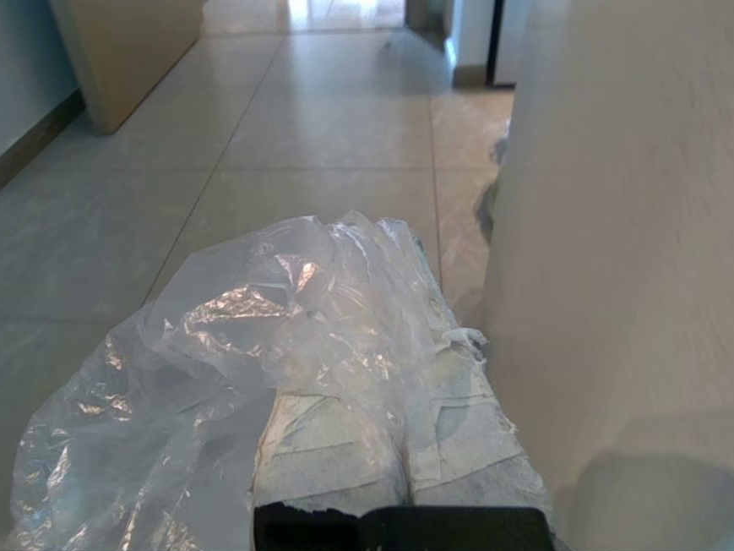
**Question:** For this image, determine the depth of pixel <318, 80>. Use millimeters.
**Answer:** It's roughly 2016 millimeters from the lens.

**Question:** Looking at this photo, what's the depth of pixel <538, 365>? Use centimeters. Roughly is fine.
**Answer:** 59 centimeters.

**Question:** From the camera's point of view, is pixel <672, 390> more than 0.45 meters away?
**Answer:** No.

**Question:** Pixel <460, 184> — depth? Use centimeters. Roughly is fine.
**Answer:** Estimated at 144 centimeters.

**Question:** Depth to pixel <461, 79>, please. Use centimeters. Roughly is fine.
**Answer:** Roughly 192 centimeters from the viewpoint.

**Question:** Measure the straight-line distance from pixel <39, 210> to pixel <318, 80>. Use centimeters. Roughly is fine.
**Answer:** They're about 108 centimeters apart.

